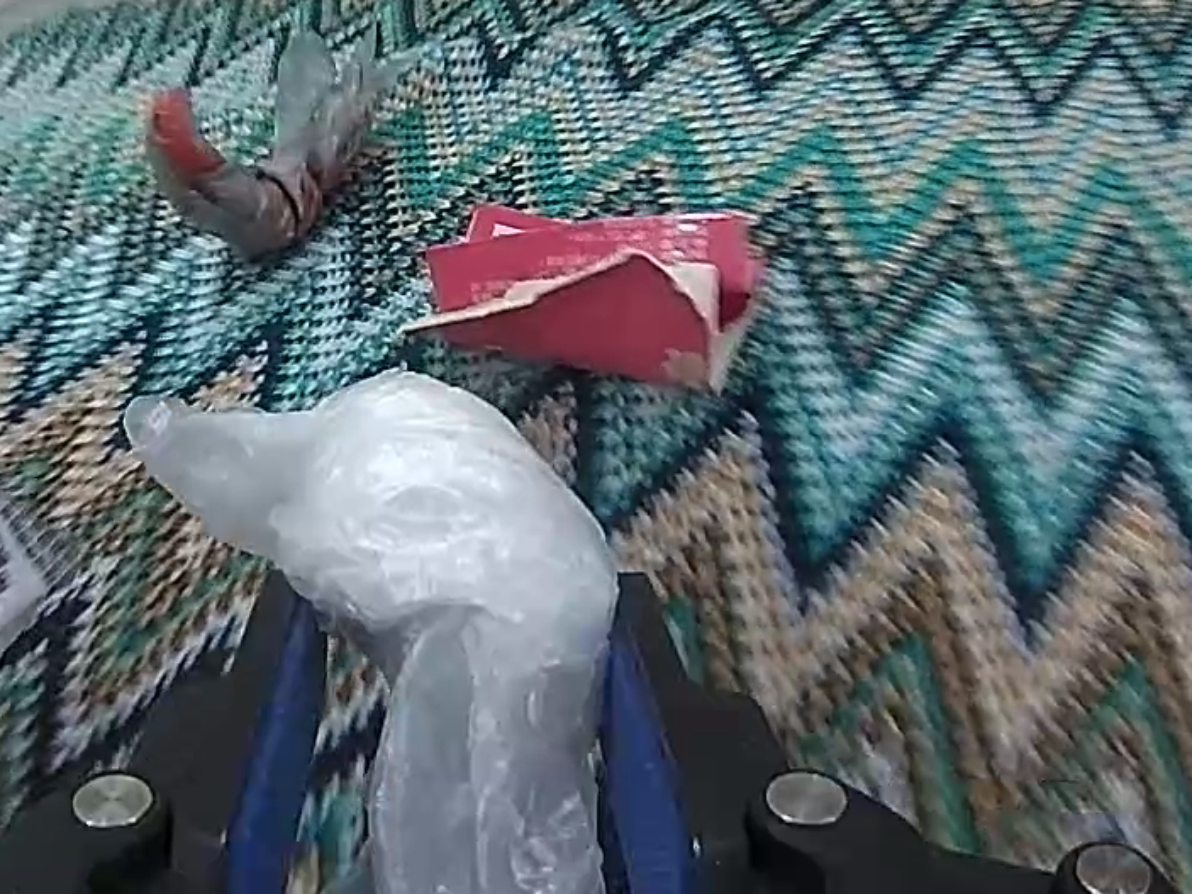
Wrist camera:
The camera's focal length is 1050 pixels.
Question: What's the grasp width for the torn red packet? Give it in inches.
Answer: That'd be about 1.2 in.

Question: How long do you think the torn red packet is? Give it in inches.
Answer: About 2.8 in, I think.

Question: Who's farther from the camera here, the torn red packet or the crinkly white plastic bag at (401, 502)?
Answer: The torn red packet lies farther out.

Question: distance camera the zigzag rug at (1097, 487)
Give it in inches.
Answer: Roughly 6.8 in from the viewpoint.

